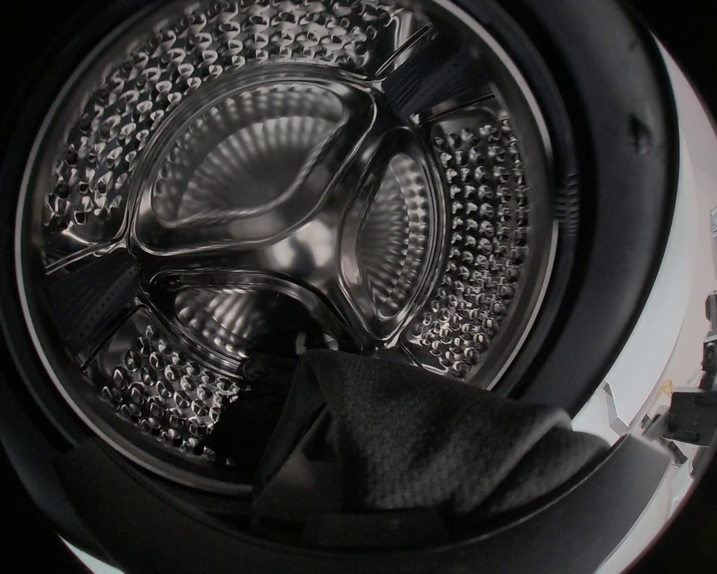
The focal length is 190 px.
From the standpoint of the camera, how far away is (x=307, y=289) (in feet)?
0.858

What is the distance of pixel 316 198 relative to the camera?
0.223 m

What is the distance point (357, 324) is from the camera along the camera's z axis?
321 mm

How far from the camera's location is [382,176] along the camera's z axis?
26.3 centimetres

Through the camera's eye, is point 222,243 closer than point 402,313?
Yes

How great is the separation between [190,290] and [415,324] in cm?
39.0

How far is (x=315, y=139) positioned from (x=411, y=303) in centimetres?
32.8

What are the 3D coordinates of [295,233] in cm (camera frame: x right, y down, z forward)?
(-7.7, -6.5, 22.8)

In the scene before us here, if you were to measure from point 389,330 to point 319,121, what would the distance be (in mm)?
373

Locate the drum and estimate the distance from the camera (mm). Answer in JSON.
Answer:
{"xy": [300, 187], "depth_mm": 212}

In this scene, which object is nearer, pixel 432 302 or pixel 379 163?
pixel 379 163

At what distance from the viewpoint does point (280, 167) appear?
0.199 meters

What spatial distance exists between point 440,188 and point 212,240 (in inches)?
13.99

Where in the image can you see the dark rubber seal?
(620, 187)

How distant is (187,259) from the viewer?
20.3cm

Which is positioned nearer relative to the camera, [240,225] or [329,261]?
[240,225]

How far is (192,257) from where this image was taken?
205 millimetres

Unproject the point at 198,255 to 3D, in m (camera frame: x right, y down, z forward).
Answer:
(-0.207, -0.041, 0.206)

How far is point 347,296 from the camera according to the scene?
0.296m
